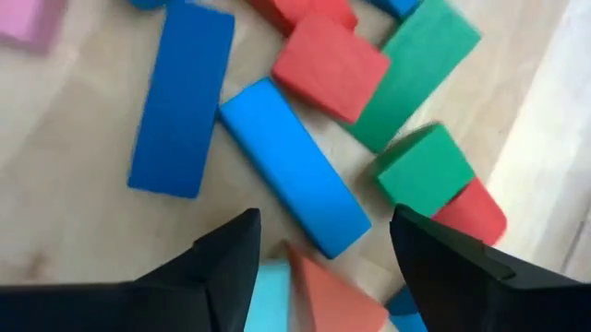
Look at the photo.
Q: Suppose the picture were reflected as in a mirror. Where would the long green block @ (423, 171) sit relative to the gripper, right or left? Answer in JSON.
A: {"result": "left"}
Q: If a horizontal line sweeps down the photo from its top edge, which would it touch first, the long green block @ (423, 171) or the thin blue block @ (268, 318)? Answer in JSON.
A: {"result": "the long green block"}
Q: In a Cartesian frame with y pointing up over the image, would subtracting the y of the thin blue block @ (268, 318) from the y of the long green block @ (423, 171) give a negative or positive number? Answer in JSON.
A: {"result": "positive"}
Q: Relative to the long green block @ (423, 171), does the gripper go away from or toward it when sliding slightly right in the camera's view? Answer in JSON.
A: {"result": "toward"}
Q: Between the long blue block @ (404, 316) and the image centre, which has the larger pixel x-coordinate, the object or the centre? Answer in JSON.
A: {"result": "the object"}
